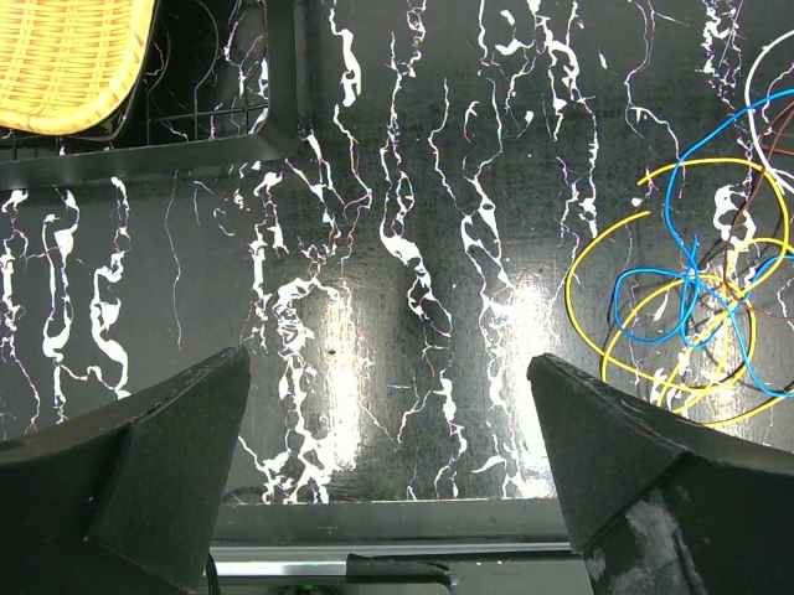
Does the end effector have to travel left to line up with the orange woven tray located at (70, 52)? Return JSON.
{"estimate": true}
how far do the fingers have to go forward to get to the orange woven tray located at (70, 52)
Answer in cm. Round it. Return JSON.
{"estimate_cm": 23}
